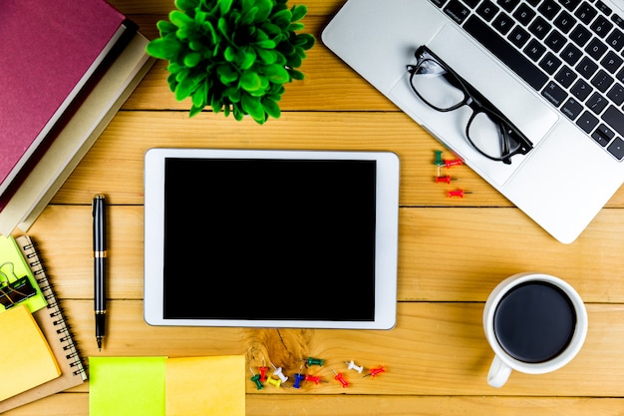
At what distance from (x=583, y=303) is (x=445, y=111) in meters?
0.33

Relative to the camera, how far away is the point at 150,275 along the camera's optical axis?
2.31 feet

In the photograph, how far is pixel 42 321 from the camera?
73 centimetres

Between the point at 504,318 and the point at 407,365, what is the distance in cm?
16

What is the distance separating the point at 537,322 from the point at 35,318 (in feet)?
2.30

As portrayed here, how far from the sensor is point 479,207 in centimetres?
72

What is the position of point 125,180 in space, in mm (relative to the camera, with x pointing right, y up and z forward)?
(-269, 40, 726)

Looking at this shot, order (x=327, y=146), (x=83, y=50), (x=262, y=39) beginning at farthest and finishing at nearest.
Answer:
1. (x=327, y=146)
2. (x=83, y=50)
3. (x=262, y=39)

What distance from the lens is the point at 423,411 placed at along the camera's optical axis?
736 millimetres

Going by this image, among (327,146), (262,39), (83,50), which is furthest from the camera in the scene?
(327,146)

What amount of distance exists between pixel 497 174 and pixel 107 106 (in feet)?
1.75

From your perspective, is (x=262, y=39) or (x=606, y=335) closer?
(x=262, y=39)

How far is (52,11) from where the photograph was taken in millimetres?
598

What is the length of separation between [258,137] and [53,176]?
0.91 ft

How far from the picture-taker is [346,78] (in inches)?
28.0

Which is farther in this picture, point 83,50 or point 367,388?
point 367,388

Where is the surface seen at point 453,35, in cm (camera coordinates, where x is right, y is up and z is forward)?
(19, 23, 68)

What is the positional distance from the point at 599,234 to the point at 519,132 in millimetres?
201

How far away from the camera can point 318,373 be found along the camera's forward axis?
2.42 ft

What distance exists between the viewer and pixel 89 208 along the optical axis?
0.73m

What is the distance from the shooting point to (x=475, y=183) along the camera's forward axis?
72cm

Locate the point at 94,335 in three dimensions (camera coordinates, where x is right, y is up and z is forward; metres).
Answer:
(-0.32, -0.19, 0.73)

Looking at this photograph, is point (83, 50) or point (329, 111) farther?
point (329, 111)
